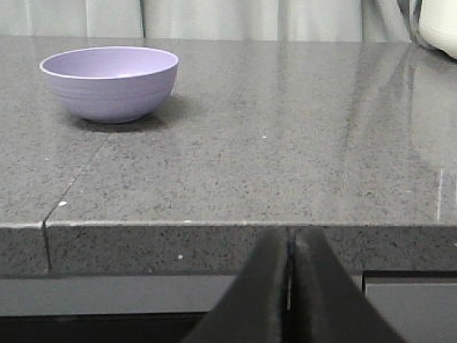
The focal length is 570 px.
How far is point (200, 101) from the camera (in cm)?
65.9
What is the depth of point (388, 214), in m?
0.421
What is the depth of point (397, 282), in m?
0.426
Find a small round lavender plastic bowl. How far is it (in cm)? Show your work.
Pixel: (117, 82)
Opposite edges: (49, 85), (172, 85)
Size in the image = 172 − 49 = 123 px
Real size ≈ 11.4 cm
Distance = focal length × real size ÷ size in the image = 570 × 11.4 ÷ 123 = 52.8 cm
